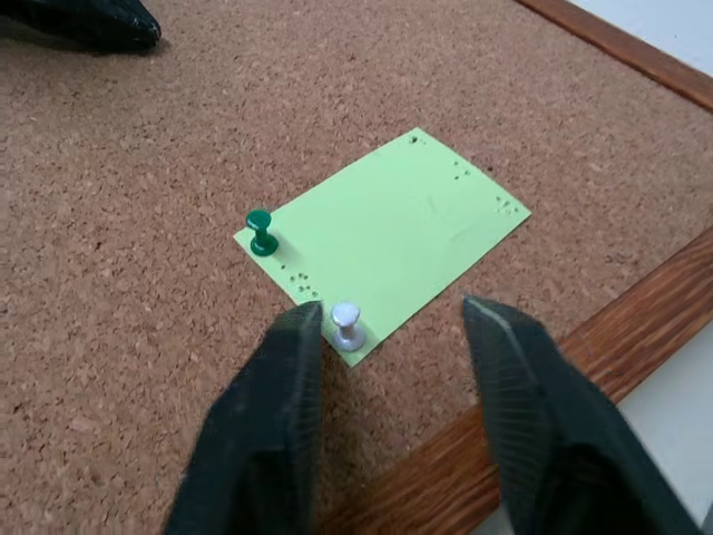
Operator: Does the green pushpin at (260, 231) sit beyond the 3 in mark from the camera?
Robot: yes
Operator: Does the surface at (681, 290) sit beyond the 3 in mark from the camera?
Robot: yes
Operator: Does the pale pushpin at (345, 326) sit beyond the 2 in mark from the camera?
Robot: yes
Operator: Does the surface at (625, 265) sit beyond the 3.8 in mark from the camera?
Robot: yes
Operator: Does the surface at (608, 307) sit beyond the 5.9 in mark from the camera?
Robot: no
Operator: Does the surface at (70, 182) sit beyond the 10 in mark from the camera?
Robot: no
